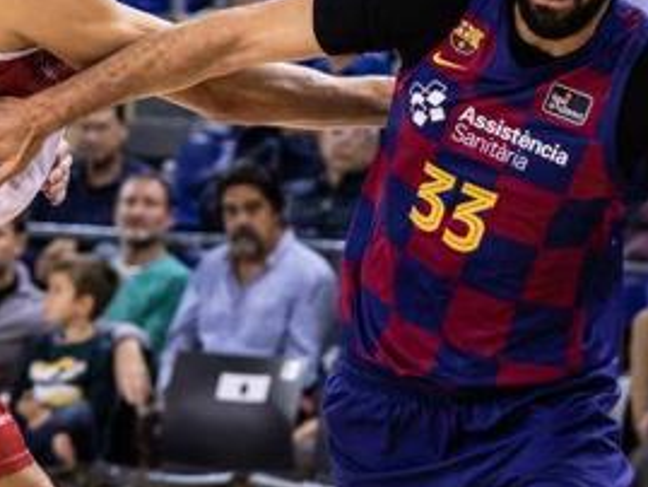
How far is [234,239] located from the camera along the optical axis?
11318 millimetres

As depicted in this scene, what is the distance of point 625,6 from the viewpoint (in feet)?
17.3

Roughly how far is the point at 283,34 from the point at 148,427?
6.07 metres

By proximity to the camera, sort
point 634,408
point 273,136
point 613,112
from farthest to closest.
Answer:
point 273,136, point 634,408, point 613,112

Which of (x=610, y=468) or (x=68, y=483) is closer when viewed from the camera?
(x=610, y=468)

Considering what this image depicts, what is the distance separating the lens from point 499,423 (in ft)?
17.1

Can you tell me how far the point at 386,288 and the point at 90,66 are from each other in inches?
27.7

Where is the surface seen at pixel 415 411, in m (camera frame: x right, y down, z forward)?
(0.16, 0.30, 5.27)

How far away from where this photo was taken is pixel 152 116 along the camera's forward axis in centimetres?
1439

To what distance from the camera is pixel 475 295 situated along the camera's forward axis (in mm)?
5194

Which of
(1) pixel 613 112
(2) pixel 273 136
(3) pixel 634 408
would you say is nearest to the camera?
(1) pixel 613 112

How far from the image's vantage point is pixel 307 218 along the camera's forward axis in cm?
1219

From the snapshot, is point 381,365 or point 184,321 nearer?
point 381,365

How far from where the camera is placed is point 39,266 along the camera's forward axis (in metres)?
12.0

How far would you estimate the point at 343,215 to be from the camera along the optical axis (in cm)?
1209

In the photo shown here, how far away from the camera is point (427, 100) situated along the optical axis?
17.1 ft

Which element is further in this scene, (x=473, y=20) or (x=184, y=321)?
(x=184, y=321)

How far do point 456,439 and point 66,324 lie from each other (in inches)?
243

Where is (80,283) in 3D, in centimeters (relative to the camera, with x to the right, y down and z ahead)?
(-92, 15, 1119)

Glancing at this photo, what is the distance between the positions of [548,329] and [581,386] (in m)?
0.13

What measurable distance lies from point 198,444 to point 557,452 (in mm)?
5883

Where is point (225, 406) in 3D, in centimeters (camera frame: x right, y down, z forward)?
(-37, 61, 1095)

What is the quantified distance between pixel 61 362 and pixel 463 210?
20.3 feet
